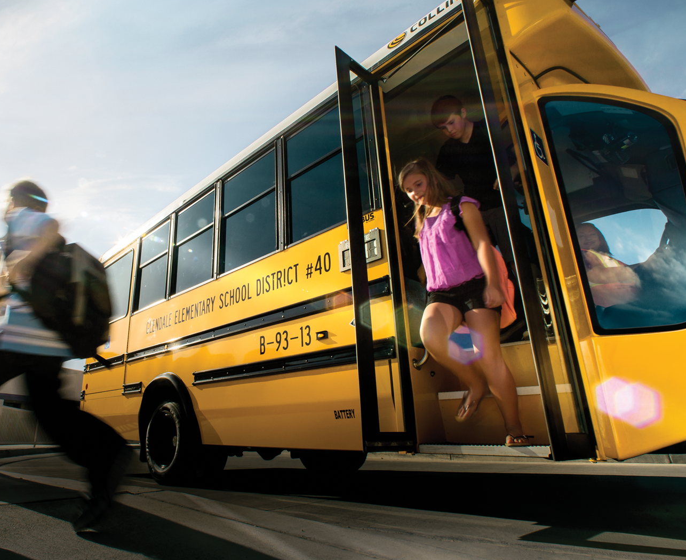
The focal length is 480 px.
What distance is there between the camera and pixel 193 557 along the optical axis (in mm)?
1759

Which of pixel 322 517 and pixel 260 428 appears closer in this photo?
pixel 322 517

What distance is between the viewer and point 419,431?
2776 mm

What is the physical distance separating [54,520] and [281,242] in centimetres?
212

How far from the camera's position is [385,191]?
2.89 meters

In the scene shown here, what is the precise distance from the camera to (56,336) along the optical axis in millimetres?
2032

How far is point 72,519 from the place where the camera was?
206 centimetres

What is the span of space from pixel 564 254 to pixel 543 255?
94 millimetres

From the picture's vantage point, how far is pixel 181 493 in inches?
129

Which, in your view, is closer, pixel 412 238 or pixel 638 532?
pixel 638 532

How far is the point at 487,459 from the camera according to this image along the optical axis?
22.3 feet

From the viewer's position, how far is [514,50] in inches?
110

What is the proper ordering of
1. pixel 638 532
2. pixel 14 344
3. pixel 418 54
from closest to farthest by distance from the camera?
pixel 14 344 → pixel 638 532 → pixel 418 54

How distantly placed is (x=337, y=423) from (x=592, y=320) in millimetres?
1518

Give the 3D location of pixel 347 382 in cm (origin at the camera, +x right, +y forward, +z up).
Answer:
(1, 297, -62)

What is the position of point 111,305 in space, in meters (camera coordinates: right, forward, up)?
(-1.10, 2.18, -0.12)

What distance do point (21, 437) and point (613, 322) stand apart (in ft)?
53.9

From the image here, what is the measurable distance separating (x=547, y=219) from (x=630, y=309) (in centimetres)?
57

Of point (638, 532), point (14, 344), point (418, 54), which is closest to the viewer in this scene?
point (14, 344)

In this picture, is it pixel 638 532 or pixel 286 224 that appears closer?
pixel 638 532

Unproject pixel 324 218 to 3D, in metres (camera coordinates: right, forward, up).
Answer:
(-0.14, 3.26, 0.42)

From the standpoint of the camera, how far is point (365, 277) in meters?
2.81

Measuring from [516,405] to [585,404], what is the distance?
1.24ft
